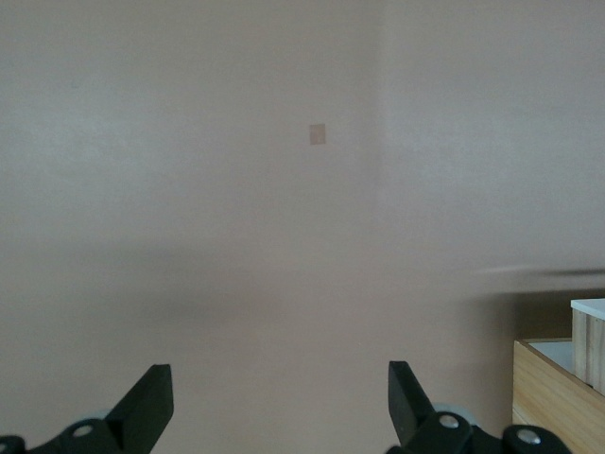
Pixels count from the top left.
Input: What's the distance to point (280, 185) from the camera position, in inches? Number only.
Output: 21.9
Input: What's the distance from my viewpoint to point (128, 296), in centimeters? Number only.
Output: 57.9
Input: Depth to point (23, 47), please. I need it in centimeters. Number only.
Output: 53.9
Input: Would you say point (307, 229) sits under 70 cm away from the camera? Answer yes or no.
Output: Yes
